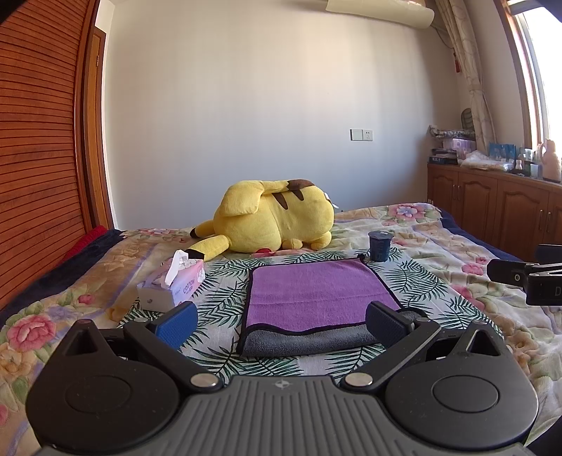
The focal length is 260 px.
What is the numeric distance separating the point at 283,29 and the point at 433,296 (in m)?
1.890

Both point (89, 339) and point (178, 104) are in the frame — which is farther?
point (178, 104)

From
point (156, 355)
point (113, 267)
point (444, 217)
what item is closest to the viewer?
point (156, 355)

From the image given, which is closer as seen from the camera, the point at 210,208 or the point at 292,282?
the point at 292,282

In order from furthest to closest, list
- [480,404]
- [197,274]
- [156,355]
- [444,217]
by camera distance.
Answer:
[444,217], [197,274], [156,355], [480,404]

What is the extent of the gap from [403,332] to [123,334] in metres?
0.112

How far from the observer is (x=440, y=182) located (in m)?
1.655

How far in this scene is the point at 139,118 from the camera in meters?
1.503

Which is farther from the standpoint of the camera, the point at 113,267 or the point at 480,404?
the point at 113,267

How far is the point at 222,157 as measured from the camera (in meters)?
1.670

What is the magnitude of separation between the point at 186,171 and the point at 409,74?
6.044 feet

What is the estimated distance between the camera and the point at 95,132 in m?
1.381

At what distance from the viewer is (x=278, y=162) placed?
5.625 feet

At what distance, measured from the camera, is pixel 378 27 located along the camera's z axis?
140.2cm

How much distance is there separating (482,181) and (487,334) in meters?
1.638

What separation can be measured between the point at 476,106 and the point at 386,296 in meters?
1.783

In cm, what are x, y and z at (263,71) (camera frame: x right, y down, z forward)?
(-14.0, -116.3, 149.5)

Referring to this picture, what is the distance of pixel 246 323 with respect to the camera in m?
0.413

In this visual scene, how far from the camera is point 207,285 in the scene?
1.841 feet

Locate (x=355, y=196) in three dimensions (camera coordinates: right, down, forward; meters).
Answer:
(0.517, -0.333, 1.833)

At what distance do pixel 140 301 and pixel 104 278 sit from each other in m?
0.223

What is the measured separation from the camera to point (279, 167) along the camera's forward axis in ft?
5.664

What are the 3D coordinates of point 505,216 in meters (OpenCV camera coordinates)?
(1.213, -0.142, 1.040)
